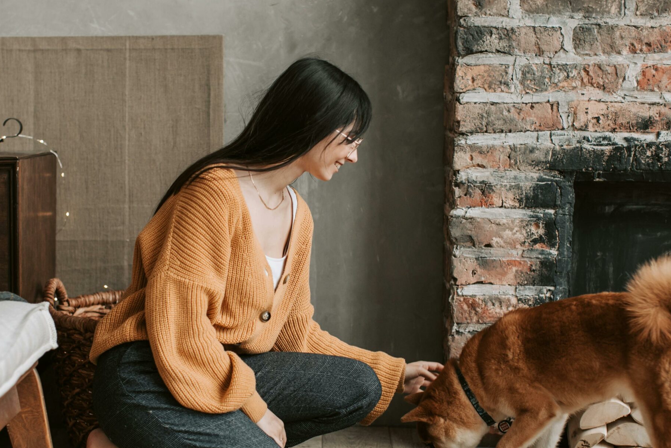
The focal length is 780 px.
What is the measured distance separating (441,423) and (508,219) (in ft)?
2.05

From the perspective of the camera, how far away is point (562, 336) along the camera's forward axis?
1832mm

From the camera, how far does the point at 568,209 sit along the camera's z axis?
2249 mm

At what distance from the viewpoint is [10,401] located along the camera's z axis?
131cm

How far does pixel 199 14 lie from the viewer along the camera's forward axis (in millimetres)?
2461

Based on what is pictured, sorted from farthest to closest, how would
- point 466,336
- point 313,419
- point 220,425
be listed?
point 466,336 → point 313,419 → point 220,425

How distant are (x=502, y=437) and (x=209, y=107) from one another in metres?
1.32

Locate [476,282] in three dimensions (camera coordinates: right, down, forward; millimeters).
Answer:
(404, 170, 2265)

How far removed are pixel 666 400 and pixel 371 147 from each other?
117 centimetres

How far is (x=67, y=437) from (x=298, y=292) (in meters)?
0.93

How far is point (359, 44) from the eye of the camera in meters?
2.46

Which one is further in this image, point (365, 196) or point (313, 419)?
point (365, 196)

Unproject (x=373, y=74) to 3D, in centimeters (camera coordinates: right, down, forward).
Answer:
(12, -47, 247)

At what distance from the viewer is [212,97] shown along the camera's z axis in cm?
246

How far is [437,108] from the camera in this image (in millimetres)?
2476

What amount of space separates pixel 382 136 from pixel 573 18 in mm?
650

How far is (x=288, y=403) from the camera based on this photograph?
6.13ft

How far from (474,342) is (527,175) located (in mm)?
522

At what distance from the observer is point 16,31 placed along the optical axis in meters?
2.45

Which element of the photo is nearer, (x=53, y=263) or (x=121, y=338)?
(x=121, y=338)

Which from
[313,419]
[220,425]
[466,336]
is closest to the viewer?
[220,425]

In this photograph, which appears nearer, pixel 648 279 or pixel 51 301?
pixel 648 279

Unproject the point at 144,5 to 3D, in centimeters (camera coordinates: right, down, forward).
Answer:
(-60, -69, 245)
